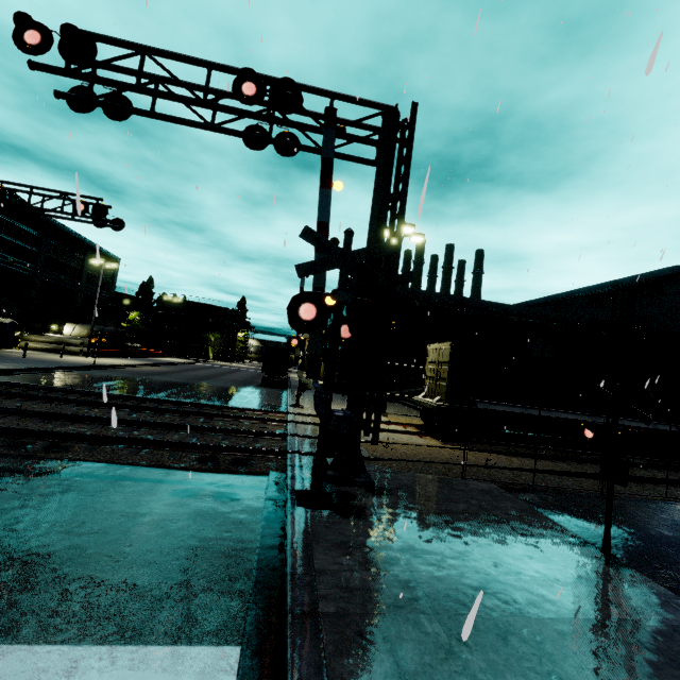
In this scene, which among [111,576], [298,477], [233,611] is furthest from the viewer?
[298,477]

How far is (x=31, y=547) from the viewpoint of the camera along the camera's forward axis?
14.3ft

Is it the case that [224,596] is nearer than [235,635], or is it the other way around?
[235,635]

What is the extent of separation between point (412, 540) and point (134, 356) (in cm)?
4743

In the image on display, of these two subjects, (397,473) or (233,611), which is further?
(397,473)

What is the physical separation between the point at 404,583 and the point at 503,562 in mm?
1797

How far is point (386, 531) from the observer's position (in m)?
5.44

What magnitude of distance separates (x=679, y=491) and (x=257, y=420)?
1409cm

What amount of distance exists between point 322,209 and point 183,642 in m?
6.42

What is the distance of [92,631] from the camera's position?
3.24m

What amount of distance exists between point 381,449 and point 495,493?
3.65 m

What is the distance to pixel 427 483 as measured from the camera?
8.12 metres

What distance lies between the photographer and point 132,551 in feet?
14.8

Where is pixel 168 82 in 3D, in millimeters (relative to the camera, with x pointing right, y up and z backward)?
(-4085, 6134, -8094)

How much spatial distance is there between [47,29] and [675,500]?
62.2 feet

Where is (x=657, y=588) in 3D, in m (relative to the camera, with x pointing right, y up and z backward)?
(4.47, -3.50, -4.80)

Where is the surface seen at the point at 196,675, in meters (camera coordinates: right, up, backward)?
(-1.24, -2.90, -2.94)

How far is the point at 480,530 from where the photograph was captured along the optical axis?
5926mm

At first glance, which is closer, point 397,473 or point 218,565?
point 218,565

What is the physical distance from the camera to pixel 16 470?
6586 mm

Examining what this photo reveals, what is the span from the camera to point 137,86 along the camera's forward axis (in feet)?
23.6

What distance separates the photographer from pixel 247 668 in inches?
117

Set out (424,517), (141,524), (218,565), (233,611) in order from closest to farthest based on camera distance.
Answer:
(233,611), (218,565), (141,524), (424,517)
